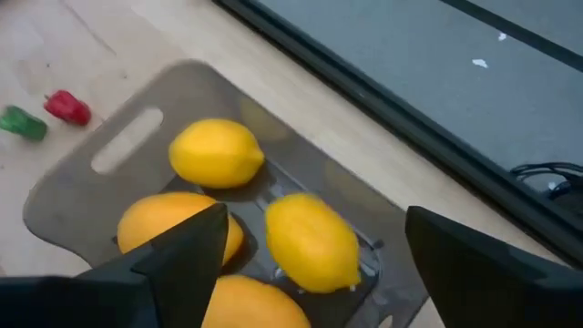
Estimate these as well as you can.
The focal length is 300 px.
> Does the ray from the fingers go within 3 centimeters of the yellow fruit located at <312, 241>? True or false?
False.
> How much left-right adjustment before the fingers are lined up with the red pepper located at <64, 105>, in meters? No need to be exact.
0.22 meters left.
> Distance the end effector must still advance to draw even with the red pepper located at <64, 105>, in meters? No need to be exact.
0.17 meters.
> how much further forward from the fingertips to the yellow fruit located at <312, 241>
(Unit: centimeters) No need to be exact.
5 centimeters.
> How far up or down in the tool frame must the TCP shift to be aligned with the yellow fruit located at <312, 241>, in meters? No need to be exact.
0.05 meters down.
